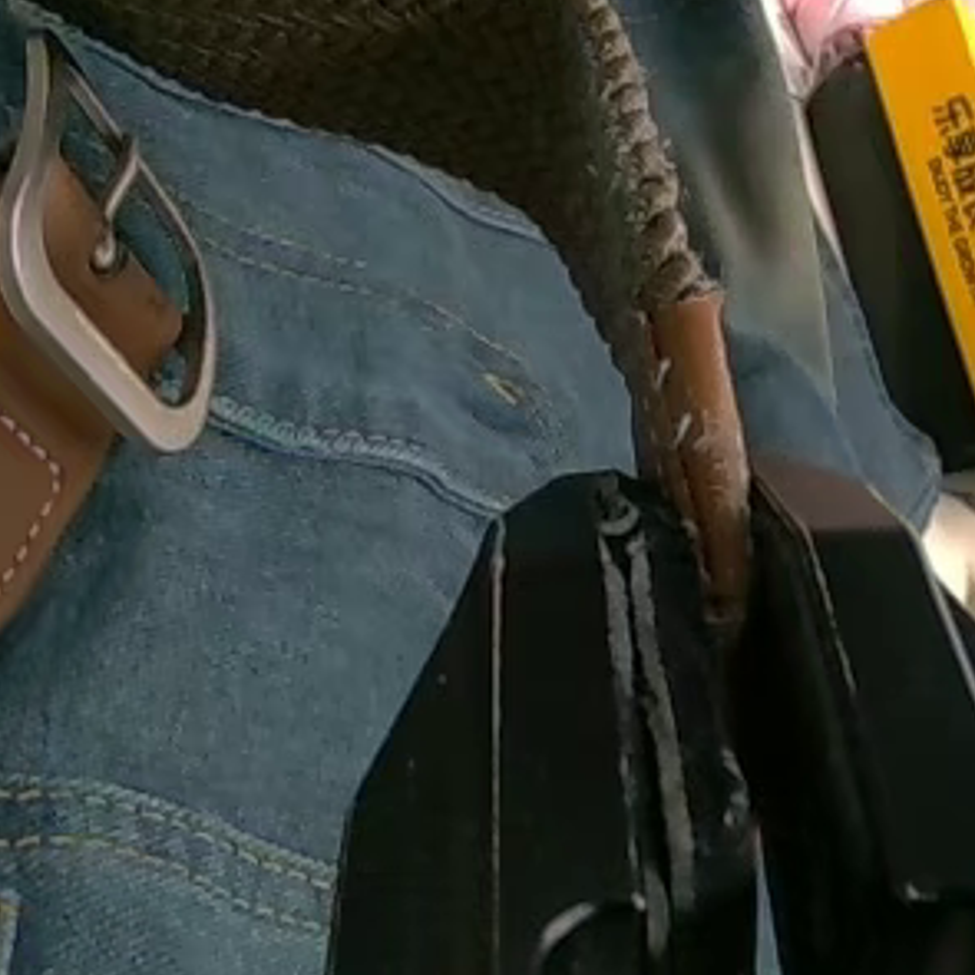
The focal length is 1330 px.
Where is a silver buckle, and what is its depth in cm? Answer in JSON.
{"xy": [38, 305], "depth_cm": 14.1}
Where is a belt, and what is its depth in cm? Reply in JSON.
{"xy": [464, 51], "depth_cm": 12.1}
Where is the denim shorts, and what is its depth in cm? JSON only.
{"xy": [110, 917], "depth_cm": 15.1}
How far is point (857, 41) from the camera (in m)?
0.609
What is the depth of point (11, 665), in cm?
15.2
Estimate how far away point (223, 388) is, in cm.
20.1
